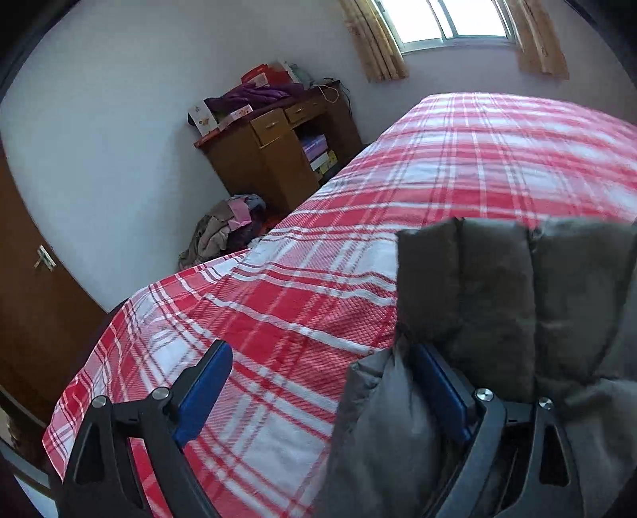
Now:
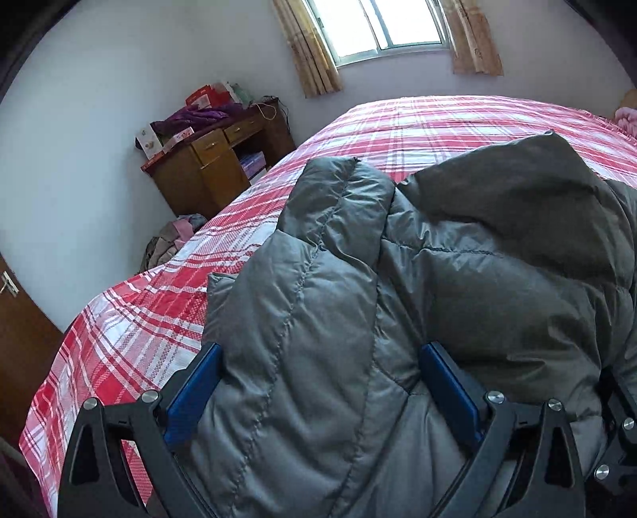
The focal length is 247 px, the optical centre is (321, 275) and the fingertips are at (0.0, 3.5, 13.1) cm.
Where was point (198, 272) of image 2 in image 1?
[285, 294]
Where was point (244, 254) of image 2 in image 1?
[361, 286]
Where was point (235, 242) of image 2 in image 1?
[338, 260]
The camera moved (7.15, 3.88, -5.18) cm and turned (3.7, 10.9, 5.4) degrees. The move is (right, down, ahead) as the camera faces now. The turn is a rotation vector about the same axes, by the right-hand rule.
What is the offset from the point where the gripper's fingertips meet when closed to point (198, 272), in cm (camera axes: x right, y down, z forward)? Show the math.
In image 1: (285, 294)
Lens distortion: small
Without the rotation = (285, 294) rotated by (-3.7, -10.9, -5.4) degrees = (237, 317)
Shift in y = 317 − 272 = 45 px
Pixels from centre = 317 − 275 = 42 px
Depth = (focal length × move down − pixels from centre × move ahead) ÷ shift = (247 × 3.88 − 42 × (-5.18)) ÷ 45 = (958.36 − (-217.56)) ÷ 45 = 1175.92 ÷ 45 = 26.1 cm
Right of the camera ≈ -14.3 cm
Down from the camera ≈ -0.4 cm
Offset = (right, down, depth) − fingertips = (-14.3, -0.4, 26.1) − (0.0, 3.5, 13.1) = (-14.3, -3.9, 13.0) cm
Would the fingertips close on that exact spot? no
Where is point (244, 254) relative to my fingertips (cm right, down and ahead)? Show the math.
In image 1: (361, 286)
Lens distortion: small
Without the rotation = (361, 286) rotated by (-3.7, -10.9, -5.4) degrees = (315, 300)
Shift in x = 315 − 244 = 71 px
Pixels from centre = 315 − 321 = -6 px
Depth = (focal length × move right − pixels from centre × move ahead) ÷ shift = (247 × 7.15 − (-6) × (-5.18)) ÷ 71 = (1766.05 − 31.08) ÷ 71 = 1734.97 ÷ 71 = 24.4 cm
Right of the camera ≈ -8.0 cm
Down from the camera ≈ -2.1 cm
Offset = (right, down, depth) − fingertips = (-8.0, -2.1, 24.4) − (0.0, 3.5, 13.1) = (-8.0, -5.6, 11.3) cm
Would the fingertips close on that exact spot? no
